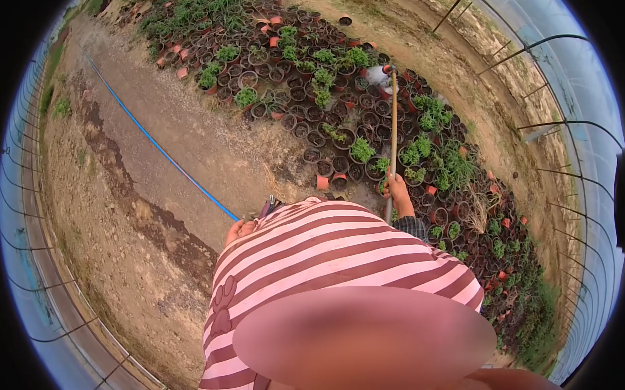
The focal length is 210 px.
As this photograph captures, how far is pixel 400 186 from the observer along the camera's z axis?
0.600 metres

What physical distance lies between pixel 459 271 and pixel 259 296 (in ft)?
0.753

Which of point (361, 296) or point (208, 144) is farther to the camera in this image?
point (208, 144)

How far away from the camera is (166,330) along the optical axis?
59.97 inches

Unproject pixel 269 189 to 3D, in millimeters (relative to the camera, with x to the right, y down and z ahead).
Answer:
(-303, -41, 1429)

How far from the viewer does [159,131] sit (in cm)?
139.7

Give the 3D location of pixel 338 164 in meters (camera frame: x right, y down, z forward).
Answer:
(0.183, -0.216, 1.421)

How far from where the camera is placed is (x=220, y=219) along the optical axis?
4.712ft

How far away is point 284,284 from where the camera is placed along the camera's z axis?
0.197 metres

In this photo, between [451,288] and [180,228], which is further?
[180,228]

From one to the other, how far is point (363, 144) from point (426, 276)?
3.930 ft

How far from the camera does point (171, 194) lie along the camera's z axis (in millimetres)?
1429

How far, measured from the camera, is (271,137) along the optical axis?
1461 millimetres

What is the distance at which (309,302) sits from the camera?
0.563ft

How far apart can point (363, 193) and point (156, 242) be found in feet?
6.034

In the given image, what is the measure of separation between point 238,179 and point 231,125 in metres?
0.438

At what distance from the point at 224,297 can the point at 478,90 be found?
107.92 inches

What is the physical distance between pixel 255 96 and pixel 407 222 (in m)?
1.285

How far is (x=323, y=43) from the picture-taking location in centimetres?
139.0

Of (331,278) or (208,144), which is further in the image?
(208,144)

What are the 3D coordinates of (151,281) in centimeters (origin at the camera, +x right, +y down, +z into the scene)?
(-163.7, 85.8, 147.1)
